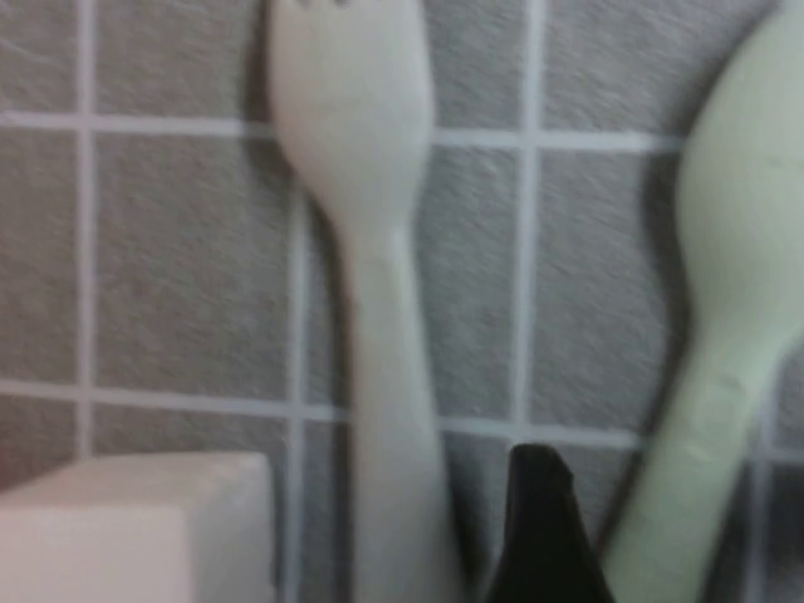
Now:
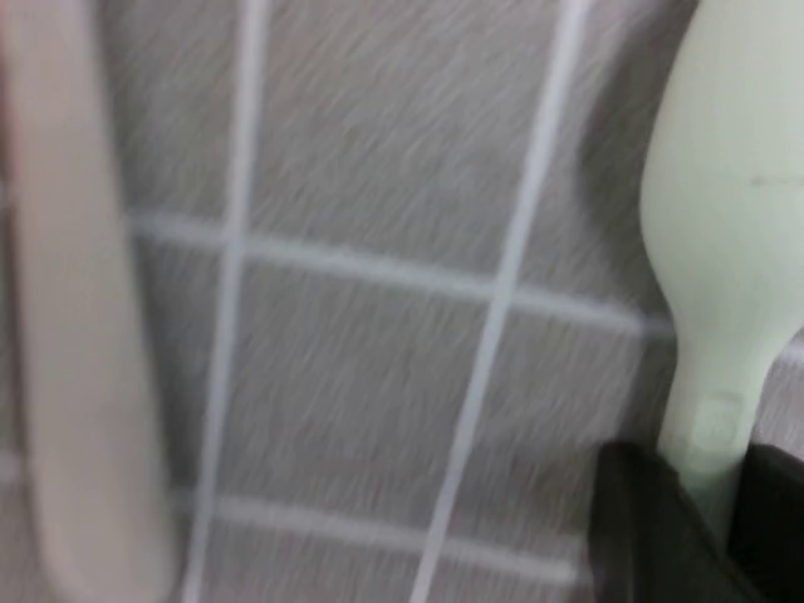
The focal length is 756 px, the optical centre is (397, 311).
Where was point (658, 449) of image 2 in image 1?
on the gripper
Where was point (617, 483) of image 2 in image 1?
on the gripper
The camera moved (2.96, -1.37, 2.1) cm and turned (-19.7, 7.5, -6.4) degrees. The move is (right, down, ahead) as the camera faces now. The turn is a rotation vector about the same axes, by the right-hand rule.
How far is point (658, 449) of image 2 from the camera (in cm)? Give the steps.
Same point in image 1: it moves with the camera, so can't triangulate
Depth ≈ 11.5 cm
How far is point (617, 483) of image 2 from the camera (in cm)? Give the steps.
Same point in image 1: it moves with the camera, so can't triangulate
Depth ≈ 10.1 cm
